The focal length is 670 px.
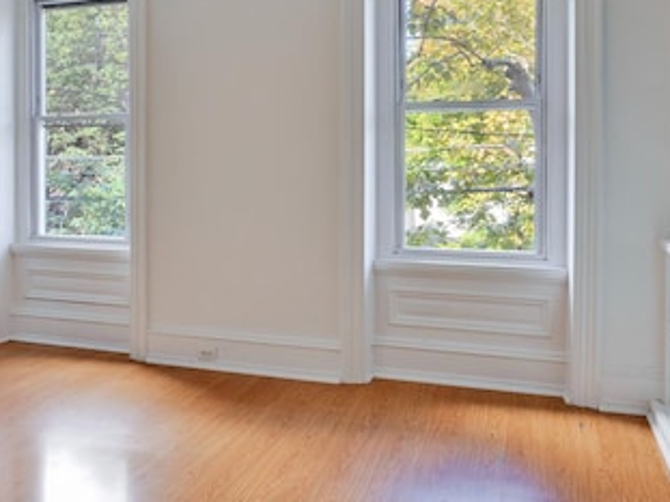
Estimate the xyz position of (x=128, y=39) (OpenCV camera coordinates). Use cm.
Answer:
(-129, -132, 396)

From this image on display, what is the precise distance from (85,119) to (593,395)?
3389 millimetres

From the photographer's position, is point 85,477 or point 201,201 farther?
point 201,201

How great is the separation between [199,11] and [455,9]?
1.45m

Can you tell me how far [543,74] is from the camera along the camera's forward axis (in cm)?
349

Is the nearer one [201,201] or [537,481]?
[537,481]

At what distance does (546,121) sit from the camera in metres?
3.52

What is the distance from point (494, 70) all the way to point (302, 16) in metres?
1.08

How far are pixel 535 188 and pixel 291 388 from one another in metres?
1.66

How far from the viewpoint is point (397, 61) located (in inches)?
145

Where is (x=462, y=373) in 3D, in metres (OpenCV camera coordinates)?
(0.66, 0.63, 3.67)

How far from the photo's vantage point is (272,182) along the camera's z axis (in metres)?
3.71

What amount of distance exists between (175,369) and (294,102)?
1.67m

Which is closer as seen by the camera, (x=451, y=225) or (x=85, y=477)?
(x=85, y=477)

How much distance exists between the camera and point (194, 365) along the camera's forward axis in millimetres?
3968

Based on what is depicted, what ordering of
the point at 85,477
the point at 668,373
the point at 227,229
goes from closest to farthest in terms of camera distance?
1. the point at 85,477
2. the point at 668,373
3. the point at 227,229

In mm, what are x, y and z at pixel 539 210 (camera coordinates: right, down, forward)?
(1076, -232, 3590)

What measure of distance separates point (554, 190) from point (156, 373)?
7.85ft

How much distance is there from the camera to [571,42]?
324cm

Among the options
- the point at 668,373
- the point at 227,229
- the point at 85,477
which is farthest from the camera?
the point at 227,229

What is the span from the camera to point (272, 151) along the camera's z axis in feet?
12.1

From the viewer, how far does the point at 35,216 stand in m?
4.48

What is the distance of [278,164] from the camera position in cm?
368
